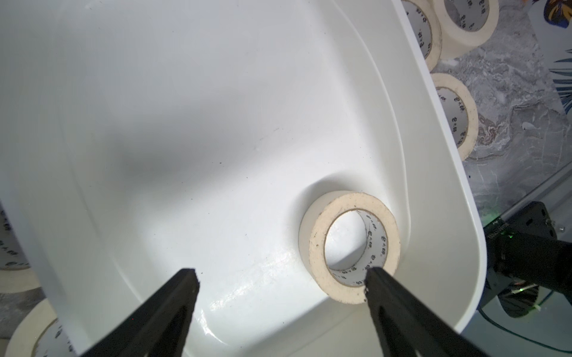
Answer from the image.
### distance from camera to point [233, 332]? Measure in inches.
8.8 in

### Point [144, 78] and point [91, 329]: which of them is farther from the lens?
point [144, 78]

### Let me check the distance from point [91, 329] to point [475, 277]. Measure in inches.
12.4 in

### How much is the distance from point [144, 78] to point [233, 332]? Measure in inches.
11.0 in

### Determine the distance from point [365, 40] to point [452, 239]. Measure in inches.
8.8 in

